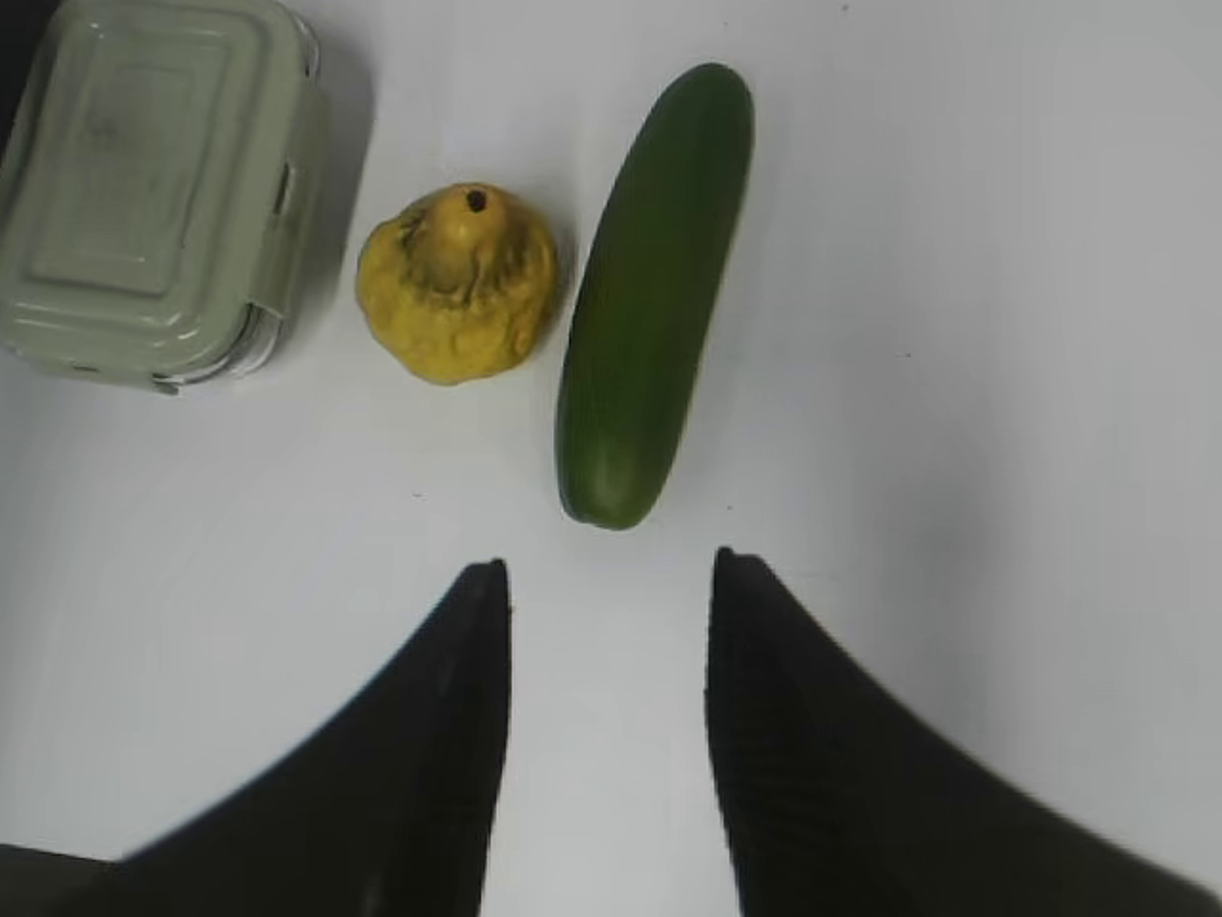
Prompt: Length of the cucumber (longest side), in mm?
Response: 172 mm

Prompt: I'm curious how wide the cucumber is. I need it in mm.
Response: 47 mm

Prompt: Range to the pear, in mm?
Response: 295 mm

